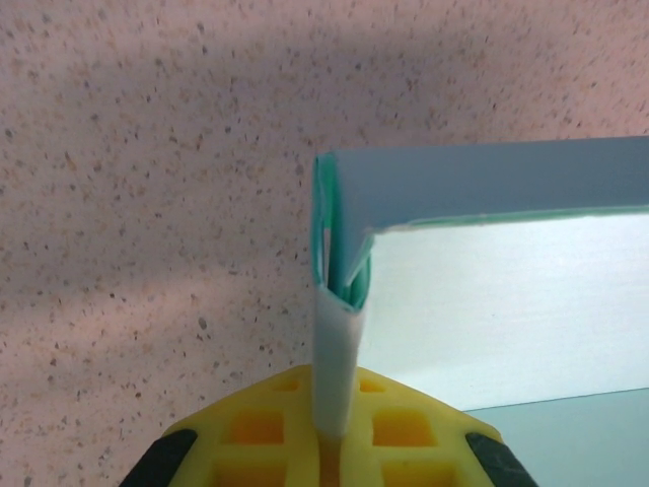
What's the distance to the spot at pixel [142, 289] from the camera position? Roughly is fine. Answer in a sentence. The depth of the spot at pixel [142, 289] is 0.18 meters.
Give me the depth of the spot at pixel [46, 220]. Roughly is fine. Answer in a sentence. Along the camera's viewing axis, the spot at pixel [46, 220] is 0.17 meters out.
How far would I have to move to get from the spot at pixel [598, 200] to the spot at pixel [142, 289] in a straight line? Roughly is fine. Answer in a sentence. A straight line from the spot at pixel [598, 200] to the spot at pixel [142, 289] would be 0.17 meters long.
